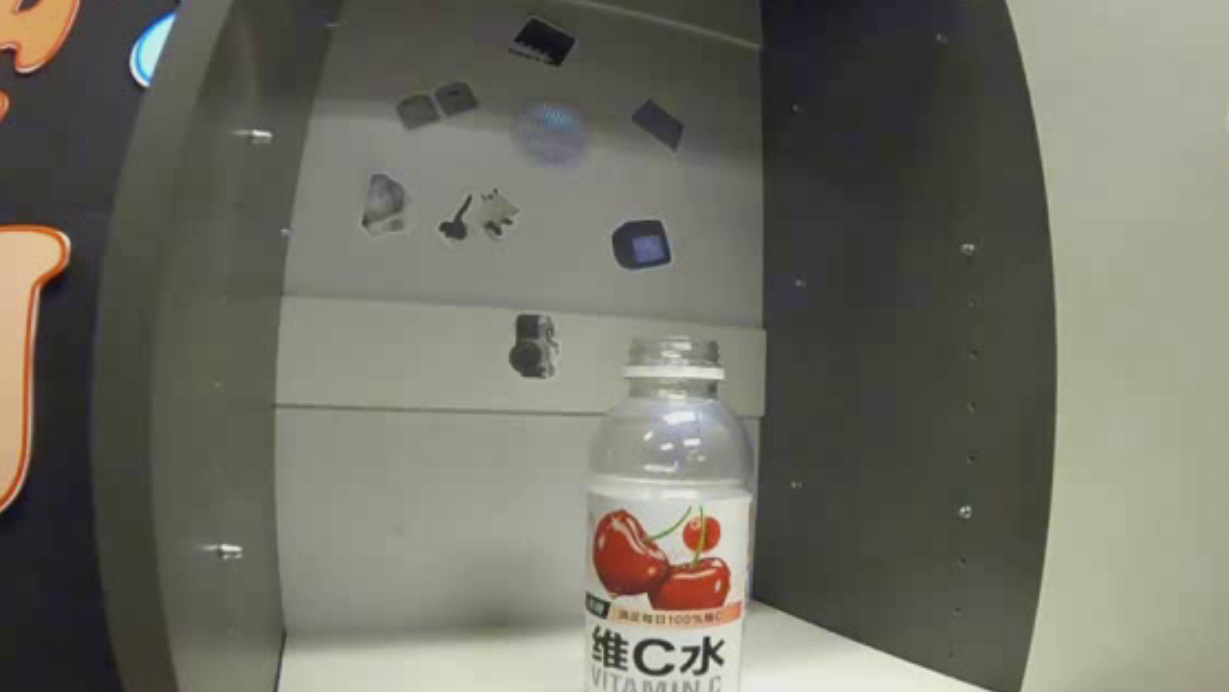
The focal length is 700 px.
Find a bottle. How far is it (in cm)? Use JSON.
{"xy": [675, 499], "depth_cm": 25.0}
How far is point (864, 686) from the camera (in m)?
0.363
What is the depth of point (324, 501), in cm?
43.8
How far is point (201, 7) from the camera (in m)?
0.124
